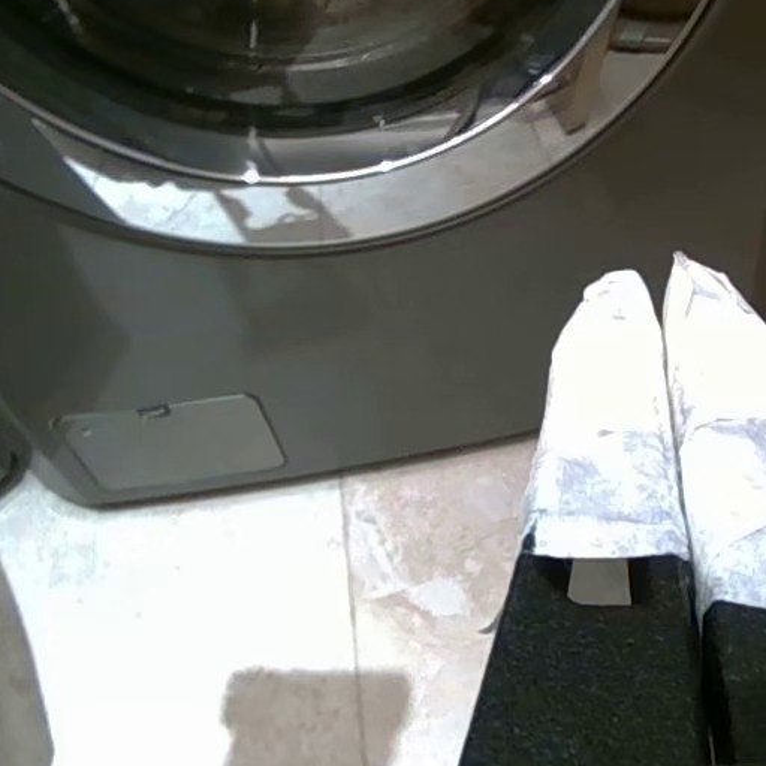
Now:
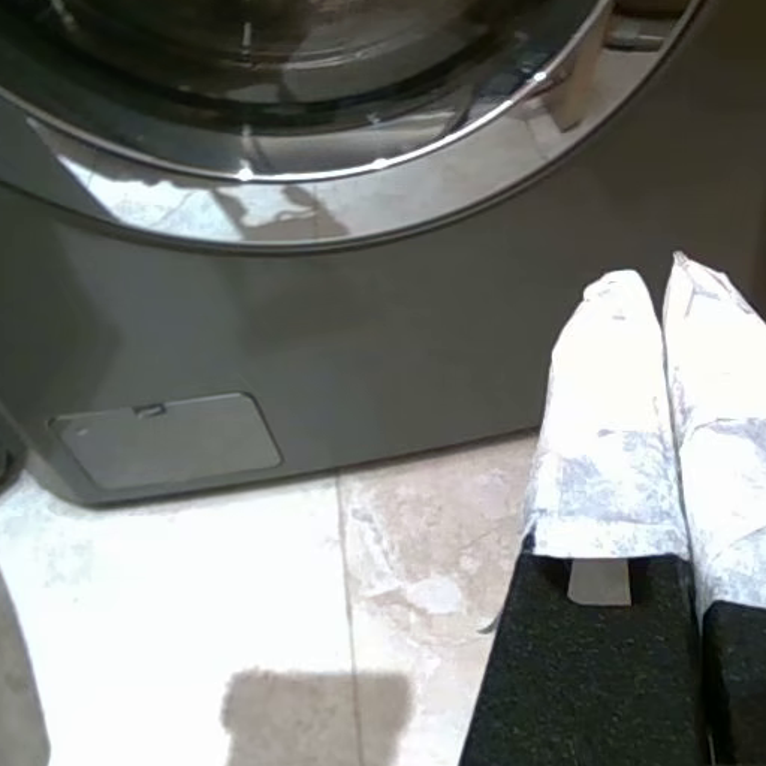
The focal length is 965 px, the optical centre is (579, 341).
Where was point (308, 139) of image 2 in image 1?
[315, 141]
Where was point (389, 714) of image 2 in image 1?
[391, 715]
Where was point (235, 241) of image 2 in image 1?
[239, 243]
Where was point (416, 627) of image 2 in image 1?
[420, 629]
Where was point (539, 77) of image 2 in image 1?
[545, 79]
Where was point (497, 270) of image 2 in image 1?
[502, 272]
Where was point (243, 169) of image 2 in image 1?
[248, 171]
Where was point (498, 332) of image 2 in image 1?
[503, 335]
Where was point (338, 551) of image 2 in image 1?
[342, 552]
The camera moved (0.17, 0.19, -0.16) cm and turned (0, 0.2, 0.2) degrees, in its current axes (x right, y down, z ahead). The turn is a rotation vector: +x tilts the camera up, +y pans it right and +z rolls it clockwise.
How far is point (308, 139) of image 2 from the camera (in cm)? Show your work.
Match in image 1: (315, 141)
Lens distortion: small
Corrected for the turn = (315, 141) rotated by (0, -0.2, -0.2) degrees = (311, 142)
Parallax in x = 311 − 308 = 3 px, too small to triangulate
Depth ≈ 60.2 cm
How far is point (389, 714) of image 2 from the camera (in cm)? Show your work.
Match in image 1: (391, 715)
Lens distortion: small
Corrected for the turn = (391, 715) rotated by (0, -0.2, -0.2) degrees = (389, 716)
Parallax in y = 716 − 714 = 2 px, too small to triangulate
Depth ≈ 75.5 cm
